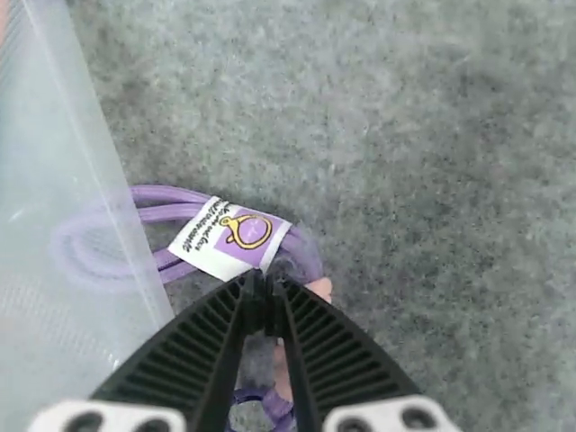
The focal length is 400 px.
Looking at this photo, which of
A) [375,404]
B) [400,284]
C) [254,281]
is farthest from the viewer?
[400,284]

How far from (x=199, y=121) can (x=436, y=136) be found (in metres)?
0.088

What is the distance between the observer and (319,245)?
5.63 inches

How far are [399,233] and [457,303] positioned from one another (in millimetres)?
31

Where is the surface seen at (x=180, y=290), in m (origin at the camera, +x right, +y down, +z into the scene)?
(-0.039, 0.025, 0.136)

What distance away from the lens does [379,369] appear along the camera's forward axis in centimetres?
8.7

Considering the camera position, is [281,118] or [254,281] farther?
[281,118]

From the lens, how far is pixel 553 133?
150 mm

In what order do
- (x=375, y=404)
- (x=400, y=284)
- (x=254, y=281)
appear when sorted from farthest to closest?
(x=400, y=284) → (x=254, y=281) → (x=375, y=404)

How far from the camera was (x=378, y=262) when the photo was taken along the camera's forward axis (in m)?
0.142

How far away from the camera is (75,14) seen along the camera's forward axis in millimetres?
157

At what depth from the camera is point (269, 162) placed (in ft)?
0.486

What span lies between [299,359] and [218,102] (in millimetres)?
101

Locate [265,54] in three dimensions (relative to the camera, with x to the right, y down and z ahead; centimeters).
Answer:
(-1.2, -6.2, 15.5)

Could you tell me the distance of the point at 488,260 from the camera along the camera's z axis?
0.143m

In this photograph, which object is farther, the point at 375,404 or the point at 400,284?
the point at 400,284

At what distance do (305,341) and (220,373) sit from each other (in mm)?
22

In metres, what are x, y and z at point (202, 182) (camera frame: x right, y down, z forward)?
(-0.034, -0.012, 0.147)

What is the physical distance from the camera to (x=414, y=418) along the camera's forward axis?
0.244ft

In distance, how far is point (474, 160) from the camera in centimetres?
14.9

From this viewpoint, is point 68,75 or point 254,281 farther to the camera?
point 68,75

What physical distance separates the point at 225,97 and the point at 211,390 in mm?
106

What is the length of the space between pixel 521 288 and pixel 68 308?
0.154 meters
